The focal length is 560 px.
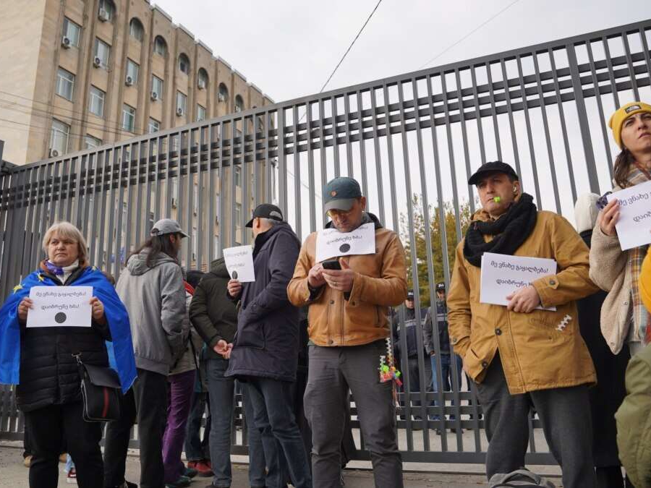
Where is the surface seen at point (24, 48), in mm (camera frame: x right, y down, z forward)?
(-11458, -7429, 20627)

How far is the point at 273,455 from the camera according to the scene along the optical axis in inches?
151

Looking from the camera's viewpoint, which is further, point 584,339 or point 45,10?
point 45,10

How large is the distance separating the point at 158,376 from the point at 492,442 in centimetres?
240

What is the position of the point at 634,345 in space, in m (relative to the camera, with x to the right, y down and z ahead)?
(1.49, 0.49, 2.77)

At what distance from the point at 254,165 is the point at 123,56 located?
21.0 meters

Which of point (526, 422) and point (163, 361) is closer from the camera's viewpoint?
point (526, 422)

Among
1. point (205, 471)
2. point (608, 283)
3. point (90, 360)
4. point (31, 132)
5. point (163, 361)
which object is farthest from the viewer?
point (31, 132)

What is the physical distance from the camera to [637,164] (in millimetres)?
2925

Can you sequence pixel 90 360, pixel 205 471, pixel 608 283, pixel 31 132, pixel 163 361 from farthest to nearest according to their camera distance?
pixel 31 132
pixel 205 471
pixel 163 361
pixel 90 360
pixel 608 283

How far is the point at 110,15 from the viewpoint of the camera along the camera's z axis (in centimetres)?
2400

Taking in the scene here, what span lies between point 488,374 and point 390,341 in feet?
3.50

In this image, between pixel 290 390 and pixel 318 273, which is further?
pixel 290 390

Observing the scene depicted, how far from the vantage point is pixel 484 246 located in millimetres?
3099

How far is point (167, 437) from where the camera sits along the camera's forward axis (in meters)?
4.40

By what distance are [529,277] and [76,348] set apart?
8.68 feet

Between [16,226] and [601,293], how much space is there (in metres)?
7.10

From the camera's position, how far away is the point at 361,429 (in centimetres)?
327

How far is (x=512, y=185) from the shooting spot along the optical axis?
3.24 metres

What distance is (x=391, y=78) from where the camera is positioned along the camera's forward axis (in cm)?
541

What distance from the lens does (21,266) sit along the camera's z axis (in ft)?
23.6

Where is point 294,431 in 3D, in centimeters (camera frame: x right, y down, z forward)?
(-21, 123, 364)

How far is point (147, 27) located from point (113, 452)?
25730 millimetres
